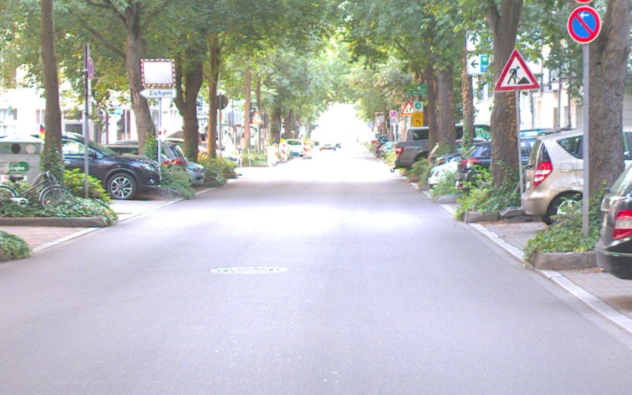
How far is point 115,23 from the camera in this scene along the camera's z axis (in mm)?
51445

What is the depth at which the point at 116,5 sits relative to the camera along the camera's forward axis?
50.2 metres

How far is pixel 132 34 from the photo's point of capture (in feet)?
169

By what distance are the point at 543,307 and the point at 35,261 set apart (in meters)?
9.57

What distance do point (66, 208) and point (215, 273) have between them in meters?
13.4

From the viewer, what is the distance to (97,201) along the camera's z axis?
34.5 m

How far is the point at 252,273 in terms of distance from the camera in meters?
21.2

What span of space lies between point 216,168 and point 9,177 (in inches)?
979

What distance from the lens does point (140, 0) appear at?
173 ft

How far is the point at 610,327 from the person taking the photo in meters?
15.4

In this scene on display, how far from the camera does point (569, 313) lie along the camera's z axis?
16.4 metres

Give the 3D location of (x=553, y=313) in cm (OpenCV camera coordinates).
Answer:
(206, 100, 1643)

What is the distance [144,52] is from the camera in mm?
51160

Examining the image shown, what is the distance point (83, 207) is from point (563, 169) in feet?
31.3

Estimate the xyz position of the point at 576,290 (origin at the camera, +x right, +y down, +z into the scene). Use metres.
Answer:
(2.65, 0.94, 19.19)

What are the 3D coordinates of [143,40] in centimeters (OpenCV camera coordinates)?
(-499, -450, 5486)
